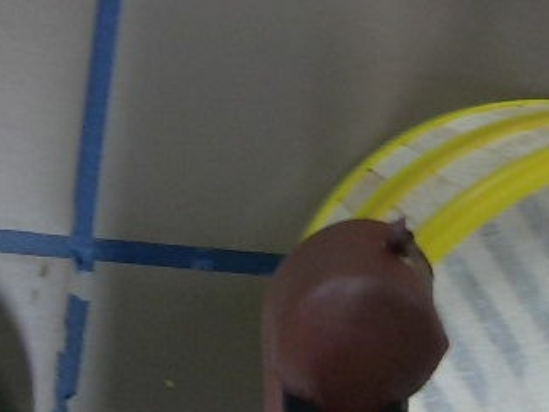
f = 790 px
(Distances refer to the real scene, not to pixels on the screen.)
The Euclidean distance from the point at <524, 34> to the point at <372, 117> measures 78 mm.
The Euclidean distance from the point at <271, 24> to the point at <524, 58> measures 116 mm.
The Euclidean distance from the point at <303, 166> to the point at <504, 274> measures 115 mm.
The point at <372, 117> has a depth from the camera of 354 mm.
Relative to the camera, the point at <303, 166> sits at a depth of 357 mm.
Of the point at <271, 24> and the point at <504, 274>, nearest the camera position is the point at <504, 274>.
